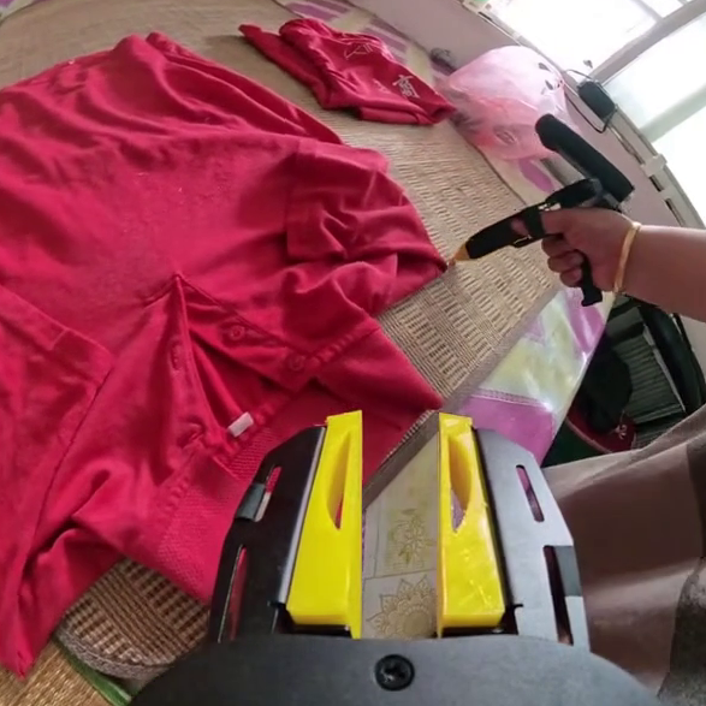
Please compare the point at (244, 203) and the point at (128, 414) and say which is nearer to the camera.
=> The point at (128, 414).
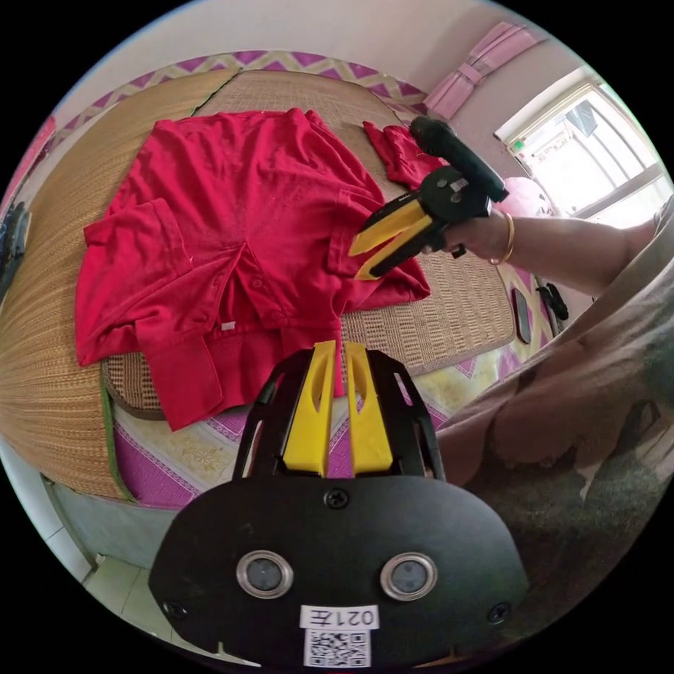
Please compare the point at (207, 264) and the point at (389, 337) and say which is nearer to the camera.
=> The point at (207, 264).
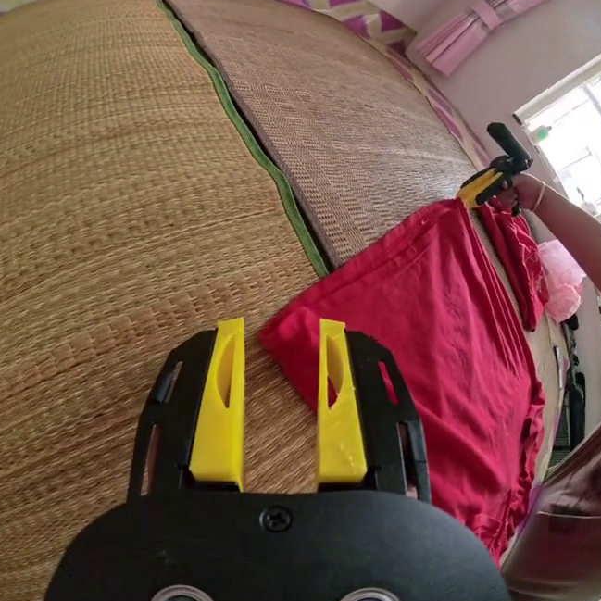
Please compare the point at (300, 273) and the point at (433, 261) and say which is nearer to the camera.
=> The point at (300, 273).
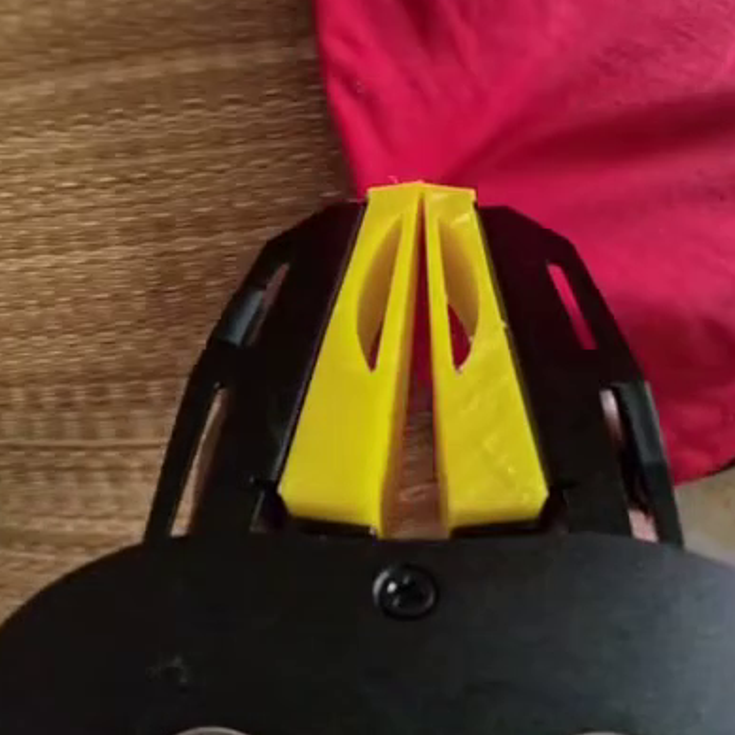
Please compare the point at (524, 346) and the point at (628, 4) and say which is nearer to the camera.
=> The point at (524, 346).
